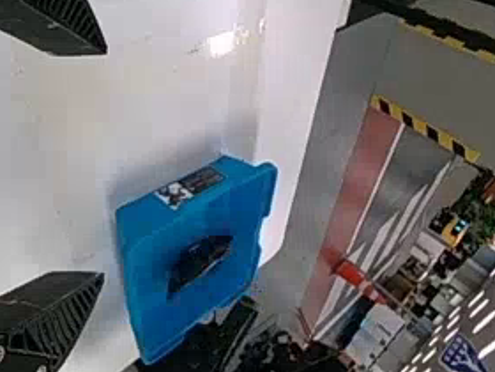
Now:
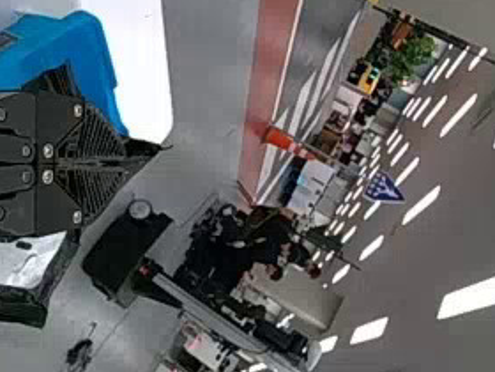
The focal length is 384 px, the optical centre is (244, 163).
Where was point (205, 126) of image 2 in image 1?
[282, 246]
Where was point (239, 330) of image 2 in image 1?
out of view
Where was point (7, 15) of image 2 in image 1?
[215, 155]
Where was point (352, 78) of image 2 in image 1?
[435, 226]
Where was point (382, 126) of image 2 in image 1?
[464, 284]
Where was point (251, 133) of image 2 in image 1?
[323, 262]
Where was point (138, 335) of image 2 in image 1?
out of view
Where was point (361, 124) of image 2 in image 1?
[440, 277]
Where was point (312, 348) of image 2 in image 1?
out of view
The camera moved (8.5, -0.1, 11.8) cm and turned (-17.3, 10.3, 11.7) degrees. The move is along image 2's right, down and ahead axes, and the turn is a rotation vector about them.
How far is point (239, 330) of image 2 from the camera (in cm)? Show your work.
In image 1: out of view, so can't triangulate
Depth by eye ≈ 229.5 cm
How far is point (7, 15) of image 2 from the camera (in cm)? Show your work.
In image 1: (215, 155)
Lens distortion: small
With the camera's turn undone = (215, 155) rotated by (17.3, -10.3, -11.7) degrees = (127, 47)
Shift in x = 127 - 7 = 120 px
Pixels from centre = 127 - 244 = -117 px
Depth = (focal length * move right - pixels from centre * move ahead) / shift = (384 * 8.5 - (-117) * 11.8) / 120 = (3264 - (-1380.6)) / 120 = 4644.6 / 120 = 38.7 cm
